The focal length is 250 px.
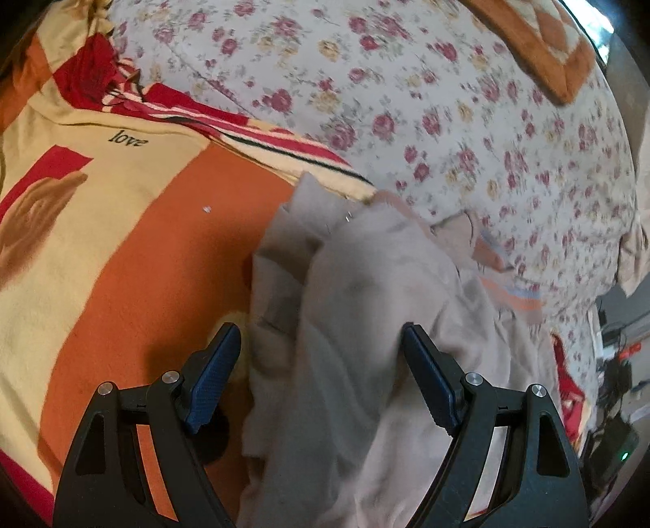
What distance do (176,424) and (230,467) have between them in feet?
0.221

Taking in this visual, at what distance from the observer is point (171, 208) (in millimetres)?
146

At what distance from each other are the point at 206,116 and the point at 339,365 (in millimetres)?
251

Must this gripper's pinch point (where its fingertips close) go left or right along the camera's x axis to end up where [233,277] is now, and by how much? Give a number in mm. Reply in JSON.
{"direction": "left", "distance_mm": 53}

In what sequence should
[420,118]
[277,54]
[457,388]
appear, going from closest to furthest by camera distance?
[457,388], [277,54], [420,118]

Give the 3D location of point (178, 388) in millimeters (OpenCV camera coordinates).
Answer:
(-46, 39, 65)

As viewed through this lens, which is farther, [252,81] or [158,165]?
[252,81]

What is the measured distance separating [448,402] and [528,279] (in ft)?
1.398

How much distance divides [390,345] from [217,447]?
3.77 inches

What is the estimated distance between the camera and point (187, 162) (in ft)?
0.573

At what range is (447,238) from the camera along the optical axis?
26.0 cm

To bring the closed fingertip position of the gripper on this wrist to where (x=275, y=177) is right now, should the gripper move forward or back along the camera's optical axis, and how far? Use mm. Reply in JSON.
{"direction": "forward", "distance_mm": 88}

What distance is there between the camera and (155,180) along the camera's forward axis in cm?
14.9

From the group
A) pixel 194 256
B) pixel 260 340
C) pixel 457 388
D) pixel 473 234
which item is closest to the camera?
pixel 457 388

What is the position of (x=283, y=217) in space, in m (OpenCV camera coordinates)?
(-0.025, -0.032, 0.160)

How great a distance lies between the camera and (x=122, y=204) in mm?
125

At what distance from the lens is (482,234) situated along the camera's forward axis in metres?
0.278

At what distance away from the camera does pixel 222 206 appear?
0.170 m

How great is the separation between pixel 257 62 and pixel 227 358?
26.9 centimetres

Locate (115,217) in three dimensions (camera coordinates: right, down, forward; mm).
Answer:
(-132, -32, 118)

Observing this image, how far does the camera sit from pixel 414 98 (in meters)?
0.215

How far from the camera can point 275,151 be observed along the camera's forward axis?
223 mm

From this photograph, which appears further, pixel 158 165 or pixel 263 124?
pixel 263 124

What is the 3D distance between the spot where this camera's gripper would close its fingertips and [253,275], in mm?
50

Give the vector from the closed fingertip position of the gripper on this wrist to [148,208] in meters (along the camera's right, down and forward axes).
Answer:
(-0.116, -0.074, 0.006)

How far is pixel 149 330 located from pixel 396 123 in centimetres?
27.9

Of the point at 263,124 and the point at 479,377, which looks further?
the point at 263,124
